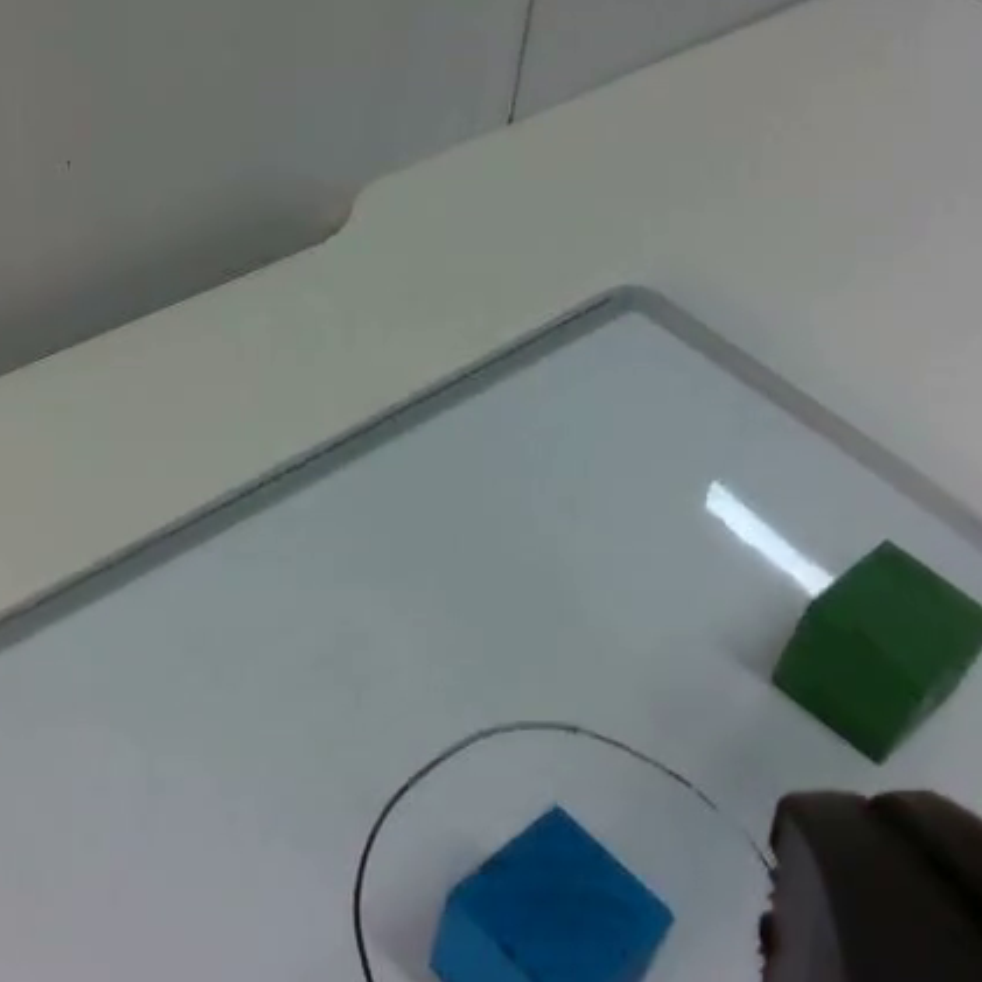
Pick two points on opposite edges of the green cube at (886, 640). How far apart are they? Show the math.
True span: about 6.8 cm
Endpoints: (823, 724), (935, 575)
Span in pixels = sqrt((935 - 823)^2 + (724 - 575)^2) = 186 px
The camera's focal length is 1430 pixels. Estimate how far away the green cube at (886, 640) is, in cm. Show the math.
Depth = focal length * true span / span in pixels = 1430 * 6.8 / 186 = 52.3 cm
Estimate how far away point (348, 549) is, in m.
0.593
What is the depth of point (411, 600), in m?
0.575
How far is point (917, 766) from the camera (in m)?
0.531
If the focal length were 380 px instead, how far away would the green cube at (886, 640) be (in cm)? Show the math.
Depth = focal length * true span / span in pixels = 380 * 6.8 / 186 = 13.9 cm
